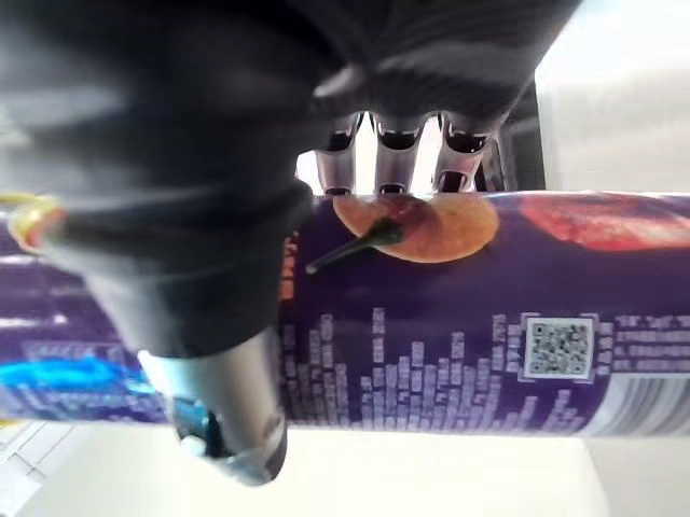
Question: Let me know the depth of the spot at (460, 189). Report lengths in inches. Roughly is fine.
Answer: Somewhere near 5 inches.

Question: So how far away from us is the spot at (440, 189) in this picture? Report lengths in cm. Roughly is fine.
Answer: The spot at (440, 189) sits about 13 centimetres away.

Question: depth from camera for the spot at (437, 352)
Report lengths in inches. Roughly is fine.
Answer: I'd estimate 3 inches.

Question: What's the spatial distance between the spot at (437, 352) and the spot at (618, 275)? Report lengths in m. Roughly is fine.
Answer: I'd say 0.05 metres.

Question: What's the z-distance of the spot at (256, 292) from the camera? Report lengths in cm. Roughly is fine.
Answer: 6 centimetres.

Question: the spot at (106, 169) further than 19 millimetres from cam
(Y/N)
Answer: Y

